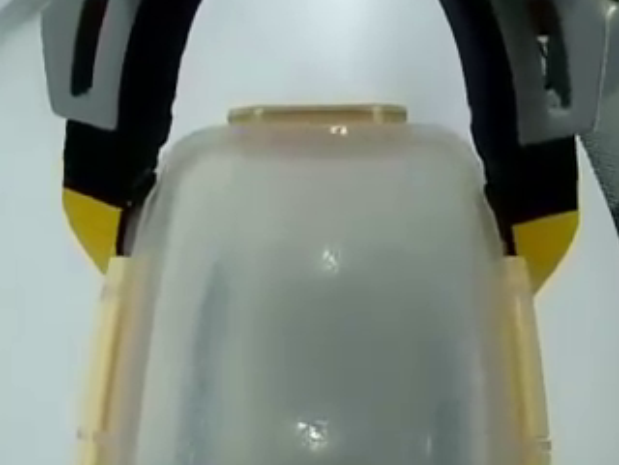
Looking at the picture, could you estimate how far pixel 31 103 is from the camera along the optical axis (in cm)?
30.7

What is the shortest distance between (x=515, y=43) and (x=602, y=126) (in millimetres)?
255

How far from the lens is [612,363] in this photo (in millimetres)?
151

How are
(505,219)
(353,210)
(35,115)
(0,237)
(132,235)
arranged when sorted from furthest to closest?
(35,115)
(0,237)
(353,210)
(132,235)
(505,219)

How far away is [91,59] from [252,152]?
0.265 feet

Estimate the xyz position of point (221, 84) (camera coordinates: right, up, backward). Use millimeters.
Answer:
(-62, 106, -274)

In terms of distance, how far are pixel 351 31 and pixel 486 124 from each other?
255 mm

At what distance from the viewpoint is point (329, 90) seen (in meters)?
0.261

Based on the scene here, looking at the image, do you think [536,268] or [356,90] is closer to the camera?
[536,268]

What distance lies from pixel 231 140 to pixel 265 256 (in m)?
0.057

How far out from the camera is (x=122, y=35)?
3.41 inches

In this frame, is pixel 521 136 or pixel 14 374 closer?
pixel 521 136

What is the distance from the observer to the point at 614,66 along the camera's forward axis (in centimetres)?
22.9

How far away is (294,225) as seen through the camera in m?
0.147

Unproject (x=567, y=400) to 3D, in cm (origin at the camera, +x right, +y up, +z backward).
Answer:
(11.5, -6.9, -14.4)

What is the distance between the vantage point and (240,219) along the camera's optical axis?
0.149 m

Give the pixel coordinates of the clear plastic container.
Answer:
[312,419]

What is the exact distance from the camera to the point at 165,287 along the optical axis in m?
0.136
